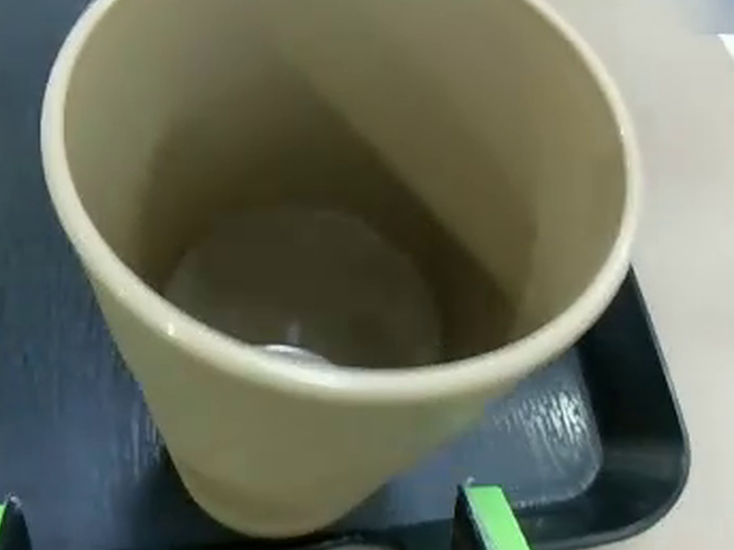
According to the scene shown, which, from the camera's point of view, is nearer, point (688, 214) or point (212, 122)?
point (212, 122)

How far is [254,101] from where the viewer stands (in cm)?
15.9

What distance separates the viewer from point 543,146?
138mm

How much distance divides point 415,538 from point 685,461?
94 mm

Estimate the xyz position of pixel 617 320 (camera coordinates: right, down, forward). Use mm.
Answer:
(93, 16, 277)

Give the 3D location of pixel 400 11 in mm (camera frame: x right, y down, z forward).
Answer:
(7, -50, 142)

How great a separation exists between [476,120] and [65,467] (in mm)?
169

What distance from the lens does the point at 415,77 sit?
153 mm

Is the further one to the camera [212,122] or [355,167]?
[355,167]

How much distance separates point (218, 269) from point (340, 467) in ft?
0.27

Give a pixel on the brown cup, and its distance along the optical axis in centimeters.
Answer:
[336,216], 19.4 centimeters

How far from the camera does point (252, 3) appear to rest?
0.450 feet

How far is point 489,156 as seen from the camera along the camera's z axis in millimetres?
154

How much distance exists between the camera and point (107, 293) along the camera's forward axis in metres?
0.09

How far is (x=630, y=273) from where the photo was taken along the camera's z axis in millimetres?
279

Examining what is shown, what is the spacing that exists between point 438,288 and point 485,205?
0.03 meters

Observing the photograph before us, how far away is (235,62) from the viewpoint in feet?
0.48

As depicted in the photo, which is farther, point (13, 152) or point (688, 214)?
point (688, 214)
